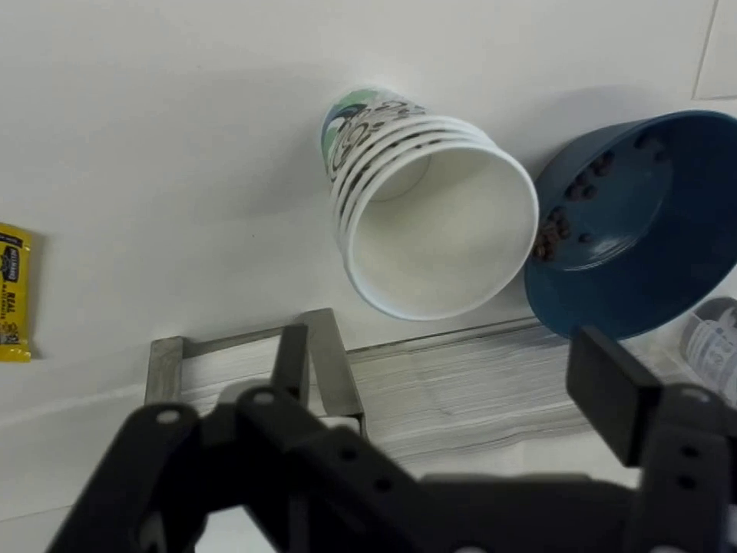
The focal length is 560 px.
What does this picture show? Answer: A black gripper is over a white surface with stacked paper cups, a blue bowl holding small brown pieces, a yellow packet and a metal holder with a stack of white paper-like sheets.
The spot at (709, 355) is how far from the camera? (Unit: centimetres) Leave out the unit. Answer: 53.1
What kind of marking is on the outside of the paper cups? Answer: They have a printed design with dark swirls and patches of green and blue.
Looking at this photo, what's the depth of the yellow packet at (8, 292)? (Unit: centimetres) Leave out the unit. Answer: 36.3
Where along the depth axis is the spot at (607, 332), counting from the camera? (Unit: centimetres) Leave out the unit. Answer: 44.3
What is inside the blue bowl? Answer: Some small, round, dark brown pieces are in the blue bowl.
